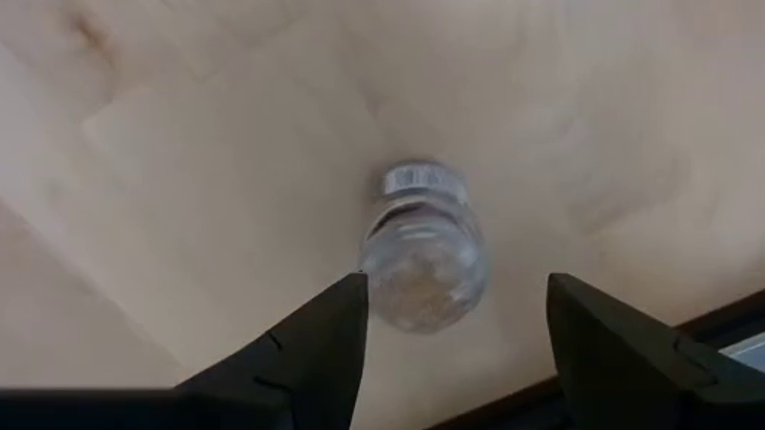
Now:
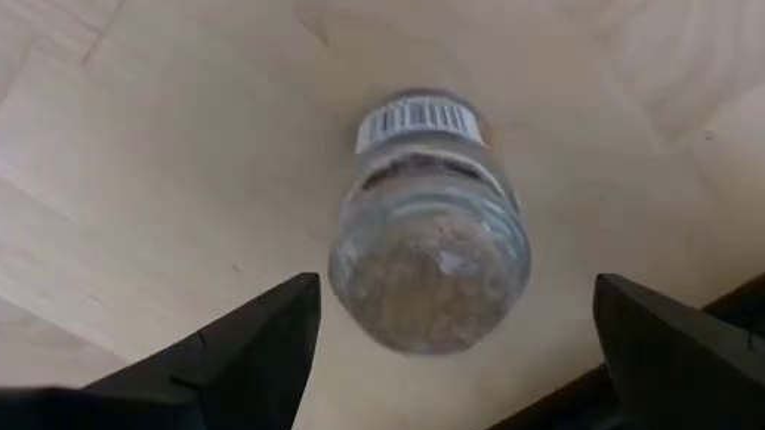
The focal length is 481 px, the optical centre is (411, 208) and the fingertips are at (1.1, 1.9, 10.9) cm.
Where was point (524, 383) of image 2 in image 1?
[442, 400]
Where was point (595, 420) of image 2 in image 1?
out of view
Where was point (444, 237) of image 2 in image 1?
[438, 257]
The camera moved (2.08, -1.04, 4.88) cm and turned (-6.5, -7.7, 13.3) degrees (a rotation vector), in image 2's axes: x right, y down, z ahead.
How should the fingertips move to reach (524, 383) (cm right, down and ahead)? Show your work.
In image 1: (442, 400)
Lens distortion: small
Without the rotation = (442, 400) rotated by (6.5, 7.7, -13.3) degrees = (542, 324)
Parallax in y = 324 - 383 = -59 px
Pixels from centre = 324 - 208 = 116 px
Depth = (focal length * move down - pixels from centre * move ahead) / parallax = (481 * (-1.04) - 116 * 4.88) / (-59) = (-500.24 - 566.08) / (-59) = -1066.32 / (-59) = 18.1 cm
Right of the camera = (x - centre x) * depth / focal length = (524 - 411) * 18.1 / 481 = 4.3 cm
Down from the camera = (y - centre y) * depth / focal length = (383 - 208) * 18.1 / 481 = 6.6 cm
From the fingertips = (right, down, depth) - fingertips = (4.3, 6.6, 18.1) - (1.1, 1.9, 10.9) = (3.2, 4.7, 7.2) cm
Is that point where the fingertips would close? no
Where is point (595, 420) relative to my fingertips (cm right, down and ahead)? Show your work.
In image 1: out of view, so can't triangulate
Depth: about 17.3 cm
Right of the camera = (x - centre x) * depth / focal length = (595 - 411) * 17.3 / 481 = 6.6 cm
Down from the camera = (y - centre y) * depth / focal length = (420 - 208) * 17.3 / 481 = 7.6 cm
From the fingertips = (right, down, depth) - fingertips = (6.6, 7.6, 17.3) - (1.1, 1.9, 10.9) = (5.5, 5.7, 6.4) cm
Is that point where the fingertips would close? no
